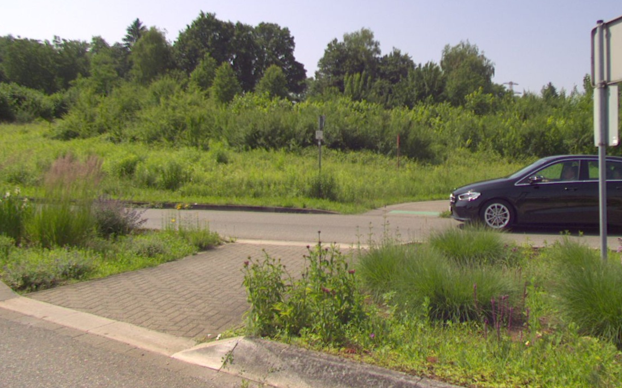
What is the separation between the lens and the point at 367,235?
9.97 m

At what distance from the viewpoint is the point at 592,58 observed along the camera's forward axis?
6.68m

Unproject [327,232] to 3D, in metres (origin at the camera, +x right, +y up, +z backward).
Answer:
(0.34, -0.71, -10.40)

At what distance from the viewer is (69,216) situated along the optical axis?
8.09m

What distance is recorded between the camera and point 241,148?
2786 centimetres

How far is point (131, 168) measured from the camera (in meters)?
19.9

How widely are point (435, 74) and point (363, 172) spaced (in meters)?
23.4

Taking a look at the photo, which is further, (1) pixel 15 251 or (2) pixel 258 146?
(2) pixel 258 146

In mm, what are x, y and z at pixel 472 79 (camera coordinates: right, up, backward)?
(16814, 11577, -54767)

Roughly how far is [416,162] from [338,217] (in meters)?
13.5

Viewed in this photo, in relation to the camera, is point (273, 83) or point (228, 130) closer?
point (228, 130)

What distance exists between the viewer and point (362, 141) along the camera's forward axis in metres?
27.8

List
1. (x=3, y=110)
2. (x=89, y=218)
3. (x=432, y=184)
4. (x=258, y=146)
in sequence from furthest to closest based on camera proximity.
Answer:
(x=3, y=110) > (x=258, y=146) > (x=432, y=184) > (x=89, y=218)

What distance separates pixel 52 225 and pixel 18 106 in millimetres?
52845

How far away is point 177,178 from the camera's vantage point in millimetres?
18589

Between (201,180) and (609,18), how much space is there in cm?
1419

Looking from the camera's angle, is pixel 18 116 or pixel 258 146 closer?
pixel 258 146

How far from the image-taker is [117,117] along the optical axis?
37.7 meters

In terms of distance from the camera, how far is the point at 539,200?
399 inches

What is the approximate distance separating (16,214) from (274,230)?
424cm

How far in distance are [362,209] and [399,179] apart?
263 inches

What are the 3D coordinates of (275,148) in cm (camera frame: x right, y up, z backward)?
(-172, 228, -2776)

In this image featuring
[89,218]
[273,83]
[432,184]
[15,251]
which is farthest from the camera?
[273,83]
